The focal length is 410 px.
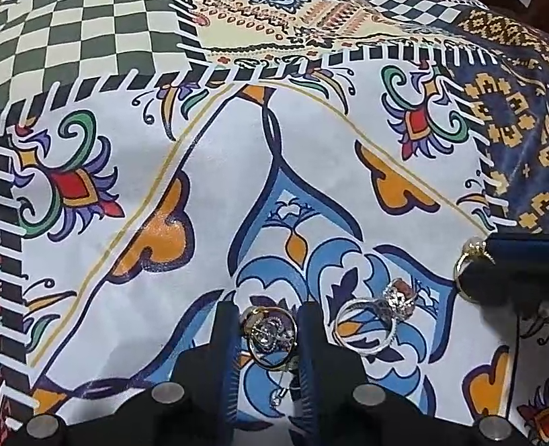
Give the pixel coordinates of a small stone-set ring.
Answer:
(268,335)

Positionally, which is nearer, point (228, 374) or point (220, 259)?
point (228, 374)

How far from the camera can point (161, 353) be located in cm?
11.5

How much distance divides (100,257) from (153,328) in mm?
29

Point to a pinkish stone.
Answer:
(400, 297)

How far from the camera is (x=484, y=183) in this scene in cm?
16.8

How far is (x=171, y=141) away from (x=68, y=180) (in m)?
0.04

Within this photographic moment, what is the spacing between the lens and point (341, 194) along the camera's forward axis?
0.15m

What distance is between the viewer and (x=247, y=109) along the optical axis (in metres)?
0.14

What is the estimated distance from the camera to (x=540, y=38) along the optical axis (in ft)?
0.69

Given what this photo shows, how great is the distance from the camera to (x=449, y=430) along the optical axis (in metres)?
0.07

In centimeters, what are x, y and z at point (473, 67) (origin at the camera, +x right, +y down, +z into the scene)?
(10.5, -8.1, 18.8)

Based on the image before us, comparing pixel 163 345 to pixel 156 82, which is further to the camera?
pixel 156 82

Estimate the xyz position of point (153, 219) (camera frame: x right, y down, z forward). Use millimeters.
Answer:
(-39, -1, 130)

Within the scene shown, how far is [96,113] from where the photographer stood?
13.0 cm

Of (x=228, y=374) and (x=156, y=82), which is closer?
(x=228, y=374)

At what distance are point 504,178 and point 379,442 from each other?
0.489 feet

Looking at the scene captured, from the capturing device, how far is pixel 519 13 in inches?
67.24

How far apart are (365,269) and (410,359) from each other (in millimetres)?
35
